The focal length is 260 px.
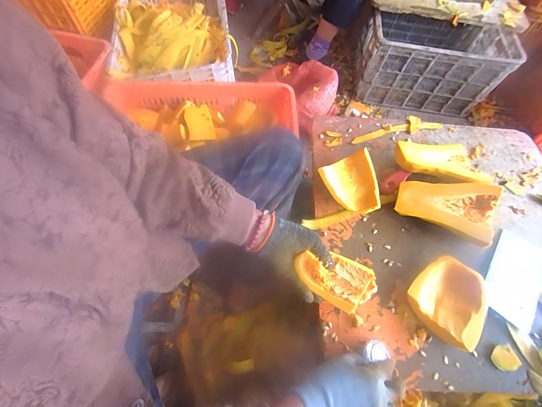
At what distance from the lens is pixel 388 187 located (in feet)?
1.86

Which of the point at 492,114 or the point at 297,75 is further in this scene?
the point at 492,114

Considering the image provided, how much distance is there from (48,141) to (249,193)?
279mm

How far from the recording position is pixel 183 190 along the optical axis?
342 millimetres

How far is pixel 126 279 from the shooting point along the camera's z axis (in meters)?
0.26

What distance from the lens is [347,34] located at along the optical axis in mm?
1273

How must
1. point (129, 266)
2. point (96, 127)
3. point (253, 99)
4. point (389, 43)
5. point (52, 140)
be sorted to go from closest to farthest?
point (52, 140)
point (96, 127)
point (129, 266)
point (253, 99)
point (389, 43)

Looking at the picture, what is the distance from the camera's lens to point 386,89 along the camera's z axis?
3.405ft

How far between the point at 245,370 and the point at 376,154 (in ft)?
2.01

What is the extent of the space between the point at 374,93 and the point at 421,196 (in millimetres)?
726

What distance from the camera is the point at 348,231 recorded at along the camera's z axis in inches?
20.93

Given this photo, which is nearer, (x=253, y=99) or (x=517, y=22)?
(x=253, y=99)

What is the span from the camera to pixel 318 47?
1.09 m

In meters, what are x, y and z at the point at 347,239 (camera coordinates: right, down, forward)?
(0.156, 0.074, 0.522)

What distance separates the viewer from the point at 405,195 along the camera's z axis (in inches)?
20.96

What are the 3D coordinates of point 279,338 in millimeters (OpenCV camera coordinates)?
(22, 351, 668)

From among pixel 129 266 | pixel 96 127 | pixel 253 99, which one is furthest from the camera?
pixel 253 99

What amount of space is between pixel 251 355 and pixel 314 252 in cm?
40.4

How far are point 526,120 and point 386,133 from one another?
0.89 metres

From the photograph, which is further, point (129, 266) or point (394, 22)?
point (394, 22)

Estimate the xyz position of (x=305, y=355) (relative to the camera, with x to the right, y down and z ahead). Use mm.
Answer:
(86, 372, 628)

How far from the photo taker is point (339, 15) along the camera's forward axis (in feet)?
3.91

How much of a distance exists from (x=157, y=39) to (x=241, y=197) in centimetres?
68.8
